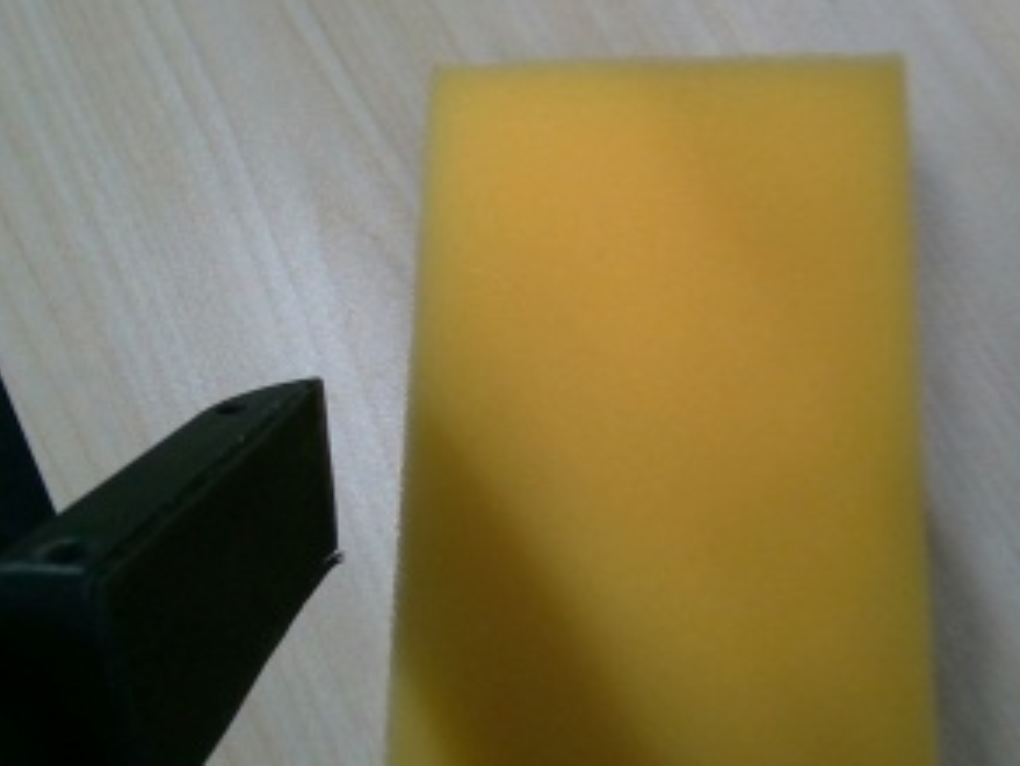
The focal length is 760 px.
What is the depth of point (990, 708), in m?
0.12
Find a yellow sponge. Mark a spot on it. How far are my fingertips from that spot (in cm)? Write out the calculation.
Where the fingertips would meet: pixel (681, 391), depth: about 11.2 cm
Yellow sponge: pixel (666, 611), depth: about 9.8 cm
Forward = object depth - fingertip depth = 9.8 - 11.2 = -1.4 cm
Right of the fingertips: about -0.3 cm
Down from the fingertips: about 2.8 cm
Total distance = sqrt(forward^2 + right^2 + down^2) = sqrt((-1.4)^2 + (-0.3)^2 + 2.8^2) = 3.1 cm
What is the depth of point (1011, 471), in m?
0.13
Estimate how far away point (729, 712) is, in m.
0.10
